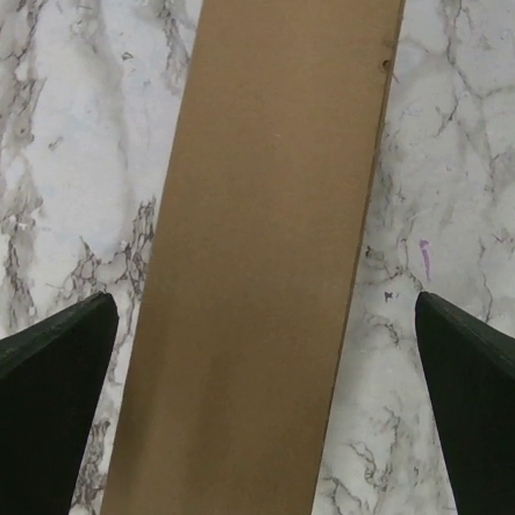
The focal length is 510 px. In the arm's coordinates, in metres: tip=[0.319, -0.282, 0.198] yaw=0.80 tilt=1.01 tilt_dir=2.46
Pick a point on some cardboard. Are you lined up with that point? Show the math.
Cardboard: at (244, 310)
Where the gripper would land if it went straight down: (263, 305)
Offset right in the picture ≈ -0.004 m
Offset up in the picture ≈ -0.001 m
Picture right, in the arm's axes = (cos(yaw), sin(yaw)) = (cos(0.80), sin(0.80)) = (0.697, 0.717)
Picture up, in the arm's axes = (-sin(yaw), cos(yaw)) = (-0.717, 0.697)
Move = offset right × picture right + offset up × picture up = -0.004 × (0.697, 0.717) + (-0.001) × (-0.717, 0.697) = (-0.002, -0.004) m
Target = tip + move = (0.319, -0.282) + (-0.002, -0.004) = (0.317, -0.286) m
Length of the move = √((-0.002)² + (-0.004)²) = 0.004 m
Lined up (within 0.02 m)? 0.004 < 0.02, so yes
